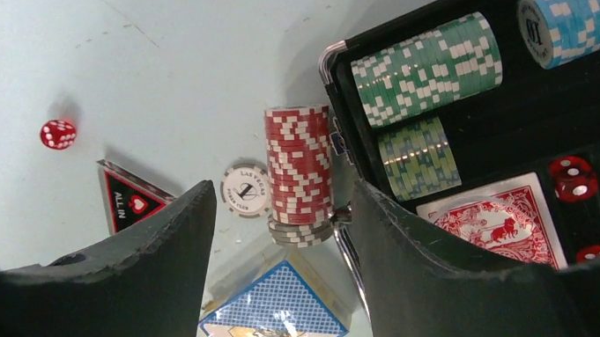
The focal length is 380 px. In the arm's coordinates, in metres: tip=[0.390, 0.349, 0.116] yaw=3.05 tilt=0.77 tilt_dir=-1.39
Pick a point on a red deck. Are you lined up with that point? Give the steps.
Red deck: at (501, 223)
Going straight down, the gripper lands at: (313, 154)
Offset right in the picture ≈ 0.102 m
Offset up in the picture ≈ -0.037 m
Picture right, in the arm's axes = (cos(yaw), sin(yaw)) = (cos(3.05), sin(3.05)) = (-0.996, 0.091)
Picture up, in the arm's axes = (-sin(yaw), cos(yaw)) = (-0.091, -0.996)
Move = offset right · picture right + offset up · picture up = 0.102 · (-0.996, 0.091) + (-0.037) · (-0.091, -0.996) = (-0.098, 0.046) m
Goal = tip + move = (0.390, 0.349) + (-0.098, 0.046) = (0.292, 0.395) m
Length of the move = √((-0.098)² + 0.046²) = 0.108 m
Lined up (within 0.02 m)? 0.108 ≥ 0.02, so no
